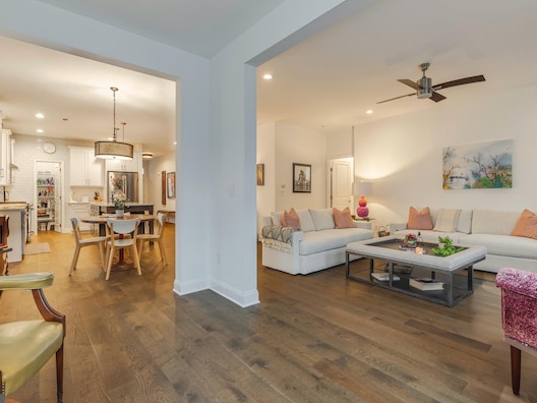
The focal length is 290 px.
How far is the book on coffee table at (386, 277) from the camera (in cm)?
369.1
